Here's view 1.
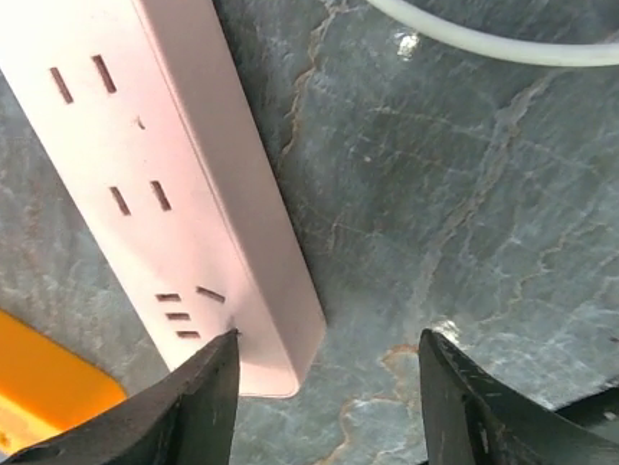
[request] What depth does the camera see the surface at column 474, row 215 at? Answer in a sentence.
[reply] The distance between the lens and the surface at column 474, row 215 is 13.4 centimetres.
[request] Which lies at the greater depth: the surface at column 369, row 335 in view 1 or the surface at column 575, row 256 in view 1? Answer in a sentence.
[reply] Of the surface at column 369, row 335 in view 1 and the surface at column 575, row 256 in view 1, the one with the larger depth is the surface at column 369, row 335 in view 1.
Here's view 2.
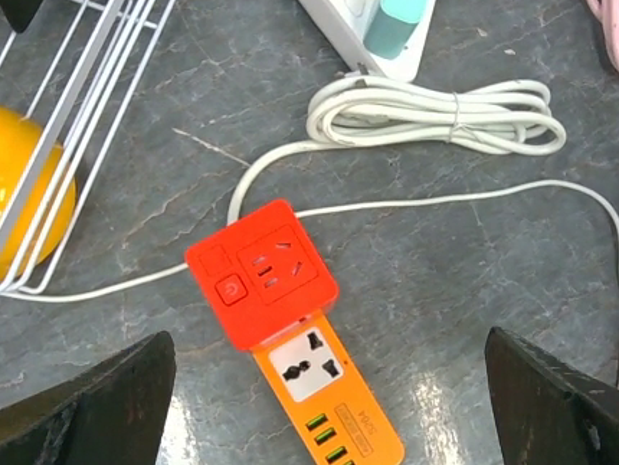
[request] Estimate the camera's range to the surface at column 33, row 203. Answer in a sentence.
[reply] The surface at column 33, row 203 appears at a camera distance of 31.2 centimetres.
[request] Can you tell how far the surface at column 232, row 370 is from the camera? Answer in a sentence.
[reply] The surface at column 232, row 370 lies at roughly 35.4 centimetres from the camera.
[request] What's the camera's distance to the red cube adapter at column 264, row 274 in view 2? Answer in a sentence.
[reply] Measured from the camera, the red cube adapter at column 264, row 274 in view 2 is 27.9 centimetres away.
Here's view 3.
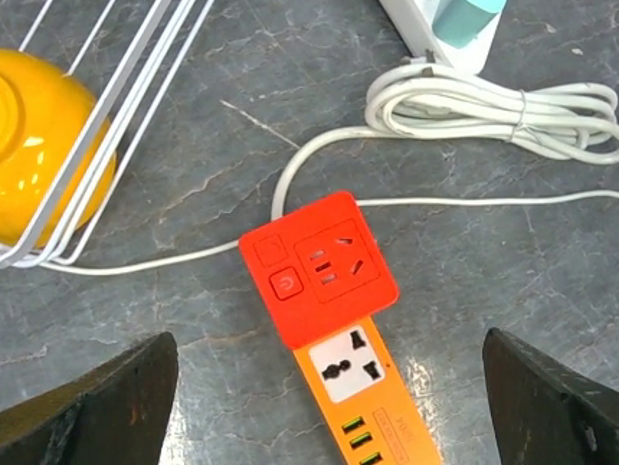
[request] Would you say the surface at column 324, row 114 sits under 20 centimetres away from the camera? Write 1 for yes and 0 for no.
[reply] 0
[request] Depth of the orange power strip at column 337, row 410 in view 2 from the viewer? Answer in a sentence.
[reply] The estimated depth of the orange power strip at column 337, row 410 in view 2 from the camera is 32.2 centimetres.
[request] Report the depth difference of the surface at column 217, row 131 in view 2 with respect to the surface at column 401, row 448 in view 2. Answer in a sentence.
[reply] The extra depth of the surface at column 217, row 131 in view 2 over the surface at column 401, row 448 in view 2 is 7.9 centimetres.
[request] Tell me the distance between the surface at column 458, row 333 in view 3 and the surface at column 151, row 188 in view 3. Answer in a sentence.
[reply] The distance from the surface at column 458, row 333 in view 3 to the surface at column 151, row 188 in view 3 is 21.2 centimetres.
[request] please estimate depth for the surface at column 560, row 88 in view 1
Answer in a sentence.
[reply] Looking through the camera, the surface at column 560, row 88 in view 1 is about 11.3 centimetres away.
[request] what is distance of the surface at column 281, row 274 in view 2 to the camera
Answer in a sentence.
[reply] Along the camera's viewing axis, the surface at column 281, row 274 in view 2 is 27.9 centimetres out.
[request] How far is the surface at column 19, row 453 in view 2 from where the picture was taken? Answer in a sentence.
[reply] The camera sees the surface at column 19, row 453 in view 2 at a depth of 7.8 centimetres.
